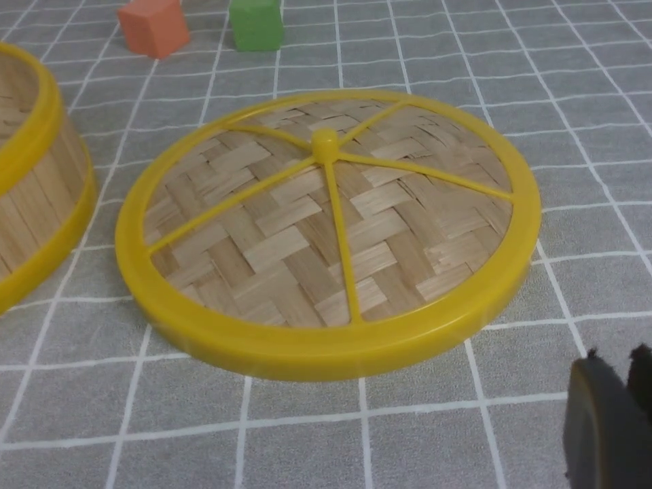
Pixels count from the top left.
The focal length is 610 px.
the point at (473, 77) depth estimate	44.7 centimeters.
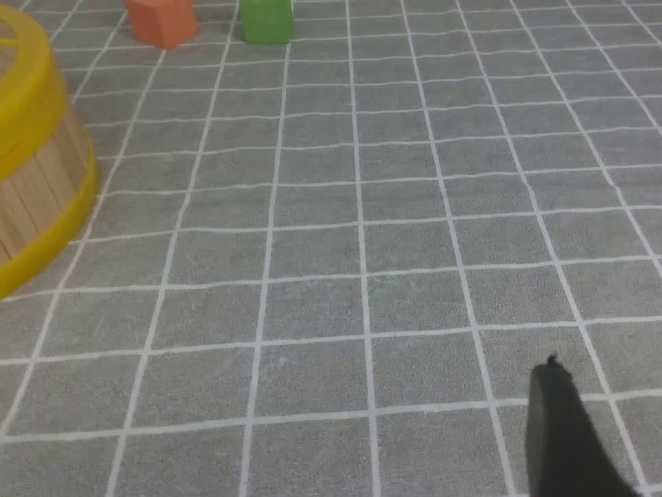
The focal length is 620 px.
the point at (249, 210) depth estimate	35.9 centimeters.
